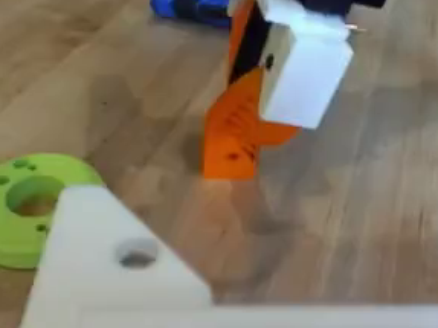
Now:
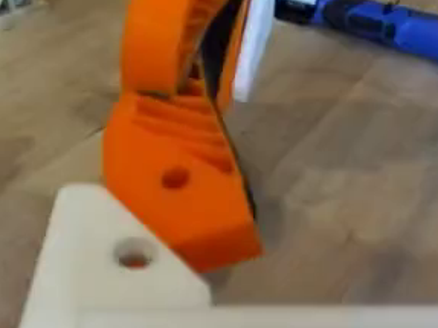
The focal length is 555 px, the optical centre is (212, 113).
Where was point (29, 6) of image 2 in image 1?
out of view
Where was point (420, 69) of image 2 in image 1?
hidden
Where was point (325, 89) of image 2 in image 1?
[185, 82]
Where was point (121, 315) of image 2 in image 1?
on the gripper
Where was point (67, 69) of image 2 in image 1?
out of view
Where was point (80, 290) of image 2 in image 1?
on the gripper
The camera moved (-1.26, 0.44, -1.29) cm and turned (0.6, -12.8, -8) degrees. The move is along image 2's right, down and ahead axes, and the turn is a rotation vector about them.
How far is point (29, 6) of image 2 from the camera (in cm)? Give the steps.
Same point in image 1: out of view, so can't triangulate
Depth ≈ 58.7 cm
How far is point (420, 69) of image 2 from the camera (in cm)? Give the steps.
Same point in image 1: hidden, so can't triangulate
Depth ≈ 55.6 cm
